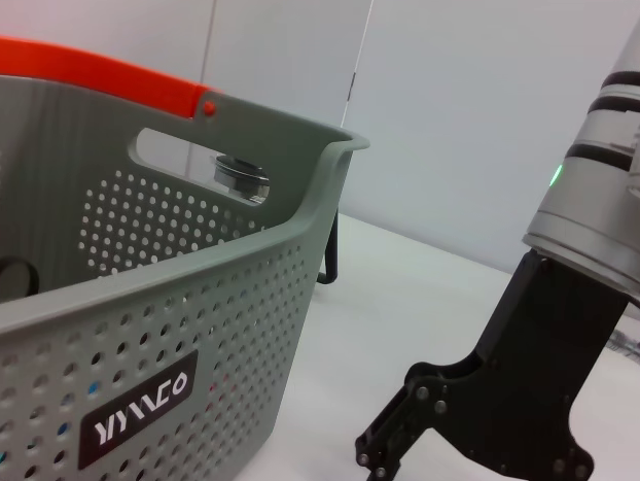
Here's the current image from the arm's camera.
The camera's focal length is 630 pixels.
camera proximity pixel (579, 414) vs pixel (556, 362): pixel (556, 362)
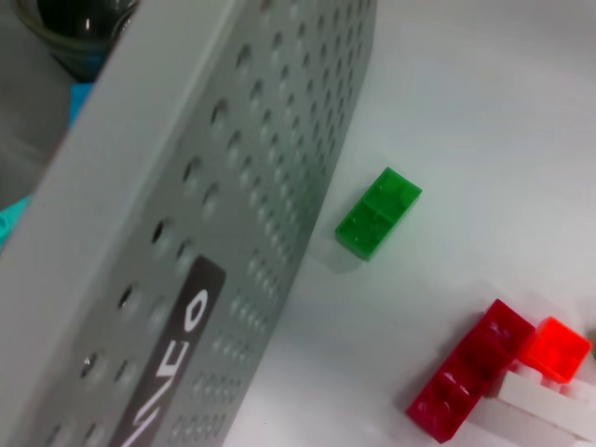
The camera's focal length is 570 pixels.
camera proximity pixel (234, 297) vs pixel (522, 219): pixel (234, 297)
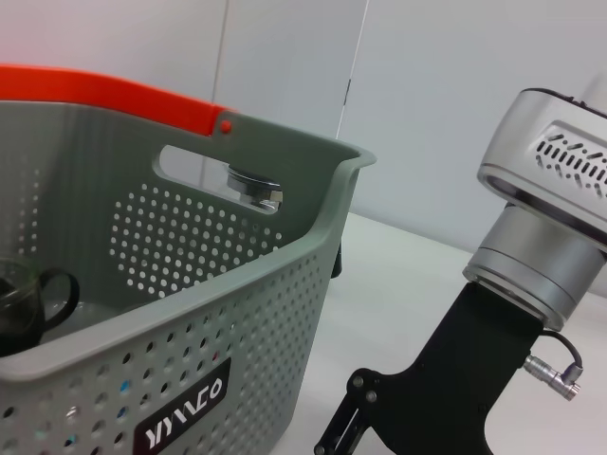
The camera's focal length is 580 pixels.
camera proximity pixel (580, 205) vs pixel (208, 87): pixel (580, 205)
